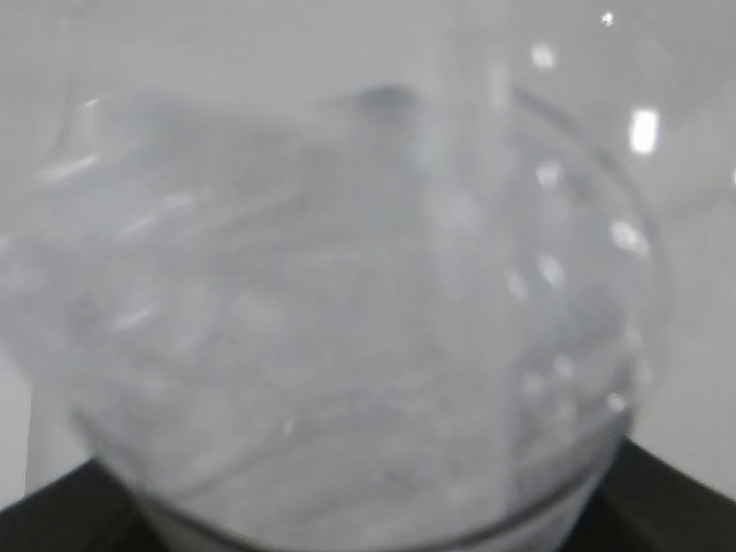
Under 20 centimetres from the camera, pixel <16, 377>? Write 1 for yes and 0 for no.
0
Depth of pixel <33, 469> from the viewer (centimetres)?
40 centimetres
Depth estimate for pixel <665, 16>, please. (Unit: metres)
0.33 metres
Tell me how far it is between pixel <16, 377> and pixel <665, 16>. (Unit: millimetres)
477 millimetres
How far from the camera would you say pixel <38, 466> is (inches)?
16 inches
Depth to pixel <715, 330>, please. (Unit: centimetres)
29 centimetres
